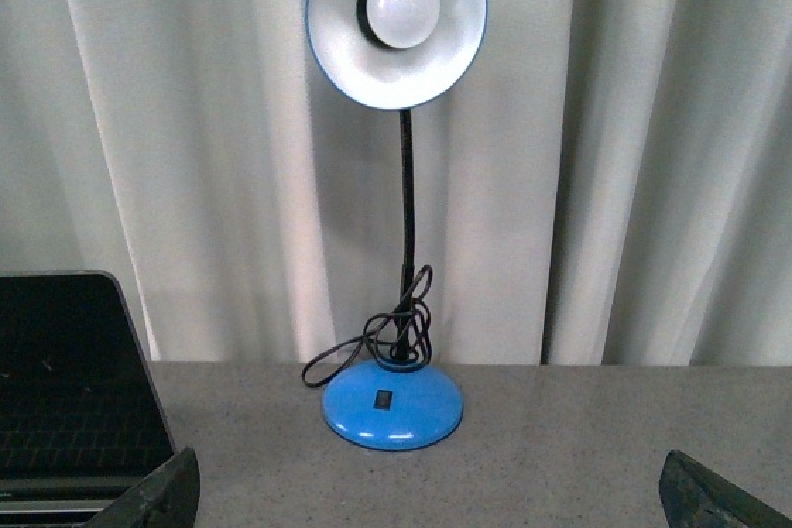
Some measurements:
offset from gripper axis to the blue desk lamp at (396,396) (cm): right 1.2, then down 24.2
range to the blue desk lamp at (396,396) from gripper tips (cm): 43.1
